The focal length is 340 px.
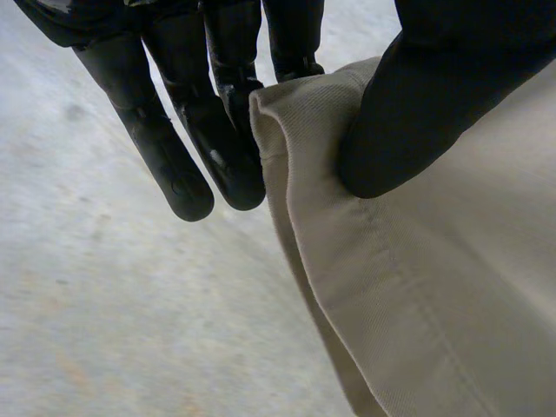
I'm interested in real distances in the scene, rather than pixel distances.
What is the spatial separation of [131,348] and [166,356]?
64 mm

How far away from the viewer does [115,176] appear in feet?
2.378

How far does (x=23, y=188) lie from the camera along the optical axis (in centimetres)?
69.7

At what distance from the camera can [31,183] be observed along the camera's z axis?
0.703 m

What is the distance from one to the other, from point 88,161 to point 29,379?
1.395 ft

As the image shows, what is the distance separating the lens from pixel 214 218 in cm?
70.9

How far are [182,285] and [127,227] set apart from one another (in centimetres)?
16.7

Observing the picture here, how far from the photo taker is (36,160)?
0.723 metres

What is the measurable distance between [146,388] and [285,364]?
0.807 feet

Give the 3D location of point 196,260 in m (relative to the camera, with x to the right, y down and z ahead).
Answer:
(-0.163, 0.097, 0.676)

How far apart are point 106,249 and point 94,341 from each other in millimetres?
170

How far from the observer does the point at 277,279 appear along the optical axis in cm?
67.6

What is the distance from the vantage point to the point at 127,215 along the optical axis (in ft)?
2.284

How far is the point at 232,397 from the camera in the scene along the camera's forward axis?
59.4 centimetres

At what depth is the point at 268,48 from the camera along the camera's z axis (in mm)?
898

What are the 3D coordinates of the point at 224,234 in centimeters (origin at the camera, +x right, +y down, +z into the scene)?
(-11.1, 4.7, 70.0)

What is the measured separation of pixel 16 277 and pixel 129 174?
0.284 m

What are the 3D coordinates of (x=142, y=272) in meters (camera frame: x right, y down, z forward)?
(-0.263, 0.118, 0.659)
